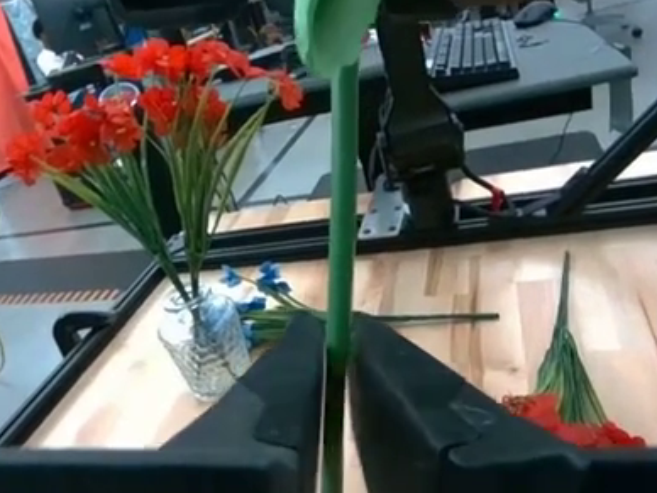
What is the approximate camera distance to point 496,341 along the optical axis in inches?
18.95

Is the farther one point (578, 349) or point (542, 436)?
point (578, 349)

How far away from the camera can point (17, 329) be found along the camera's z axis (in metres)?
2.66

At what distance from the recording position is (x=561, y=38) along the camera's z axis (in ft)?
3.67

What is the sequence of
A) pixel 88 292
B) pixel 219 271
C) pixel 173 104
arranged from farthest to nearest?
pixel 88 292
pixel 219 271
pixel 173 104

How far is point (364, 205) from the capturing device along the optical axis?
74.8 centimetres

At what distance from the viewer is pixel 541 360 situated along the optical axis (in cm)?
45.2

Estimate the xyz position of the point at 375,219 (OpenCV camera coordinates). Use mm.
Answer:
(55, -34, 680)

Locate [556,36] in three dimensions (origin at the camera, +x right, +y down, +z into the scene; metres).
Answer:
(0.459, -0.426, 1.139)

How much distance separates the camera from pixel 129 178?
46.5cm

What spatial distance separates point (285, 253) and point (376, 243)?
0.12m

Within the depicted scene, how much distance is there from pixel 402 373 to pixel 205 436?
30 millimetres

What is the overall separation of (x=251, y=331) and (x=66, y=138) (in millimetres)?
245

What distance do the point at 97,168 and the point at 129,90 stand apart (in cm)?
7.9

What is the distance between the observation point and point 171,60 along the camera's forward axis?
41.6cm

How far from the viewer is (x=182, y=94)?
42.4 centimetres

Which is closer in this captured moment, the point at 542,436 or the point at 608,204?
the point at 542,436
